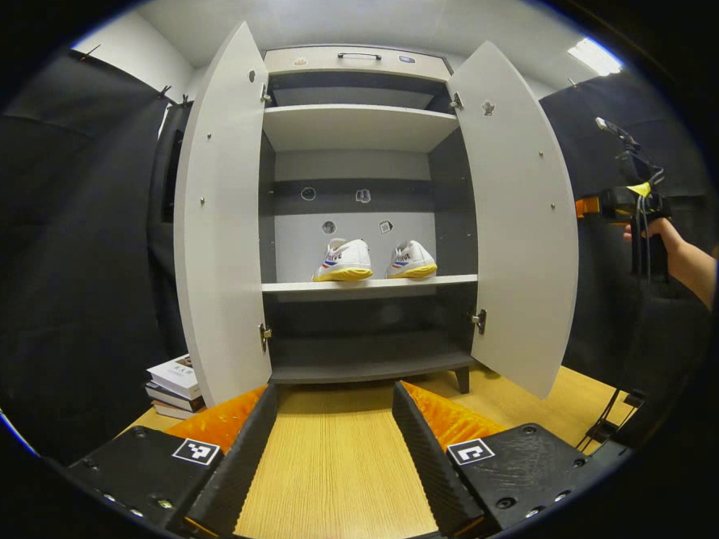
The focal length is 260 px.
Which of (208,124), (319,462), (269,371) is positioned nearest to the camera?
(208,124)

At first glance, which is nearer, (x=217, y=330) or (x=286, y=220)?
(x=217, y=330)

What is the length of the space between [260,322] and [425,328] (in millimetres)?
499

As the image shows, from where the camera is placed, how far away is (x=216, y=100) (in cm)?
24.2

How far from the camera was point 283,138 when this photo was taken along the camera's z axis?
24.35 inches

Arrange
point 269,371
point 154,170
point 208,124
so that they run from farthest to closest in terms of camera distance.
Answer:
point 154,170 → point 269,371 → point 208,124

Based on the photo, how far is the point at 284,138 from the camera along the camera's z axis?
619 mm

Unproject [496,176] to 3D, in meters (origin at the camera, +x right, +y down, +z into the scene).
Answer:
(0.269, -0.204, 0.421)

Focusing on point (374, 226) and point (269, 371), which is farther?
point (374, 226)

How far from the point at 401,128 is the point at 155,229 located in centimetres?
92.3

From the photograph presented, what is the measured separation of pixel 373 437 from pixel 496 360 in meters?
0.30

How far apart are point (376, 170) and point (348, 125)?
0.22 metres

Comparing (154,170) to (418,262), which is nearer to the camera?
(418,262)

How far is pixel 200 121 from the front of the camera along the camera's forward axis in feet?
0.71

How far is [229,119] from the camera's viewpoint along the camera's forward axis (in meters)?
0.30

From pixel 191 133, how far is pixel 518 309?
56.8 cm

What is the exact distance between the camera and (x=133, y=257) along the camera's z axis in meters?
0.66

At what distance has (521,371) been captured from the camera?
36.7 centimetres

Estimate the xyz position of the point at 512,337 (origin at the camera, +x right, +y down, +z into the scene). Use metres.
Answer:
(0.284, 0.139, 0.401)

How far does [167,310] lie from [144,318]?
0.368ft

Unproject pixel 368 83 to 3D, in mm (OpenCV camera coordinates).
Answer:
(35, -571, 525)

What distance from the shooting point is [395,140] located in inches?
26.21

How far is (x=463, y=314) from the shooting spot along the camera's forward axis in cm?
58.8
